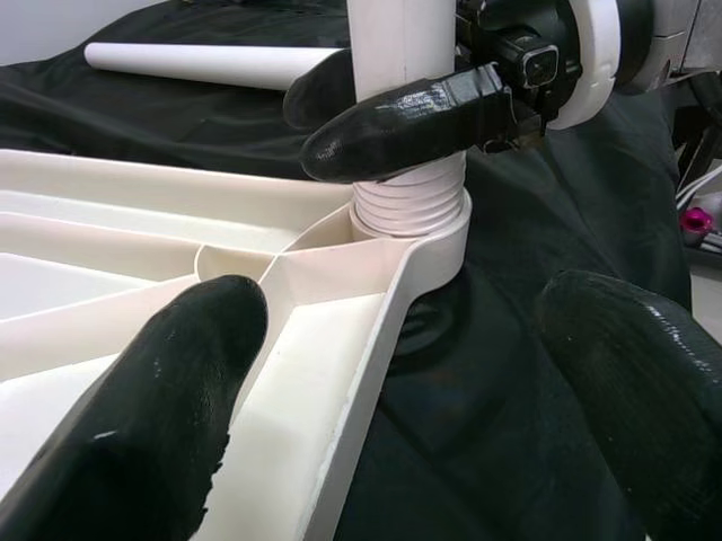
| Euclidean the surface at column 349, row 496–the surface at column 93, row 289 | 6.8 inches |
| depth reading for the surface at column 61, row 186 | 11.5 inches |
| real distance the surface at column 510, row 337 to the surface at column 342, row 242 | 3.4 inches |
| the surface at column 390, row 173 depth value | 6.3 inches |
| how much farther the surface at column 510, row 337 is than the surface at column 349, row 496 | 1.7 inches |
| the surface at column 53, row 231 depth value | 9.7 inches |
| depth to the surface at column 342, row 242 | 8.5 inches |
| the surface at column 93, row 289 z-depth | 9.2 inches |
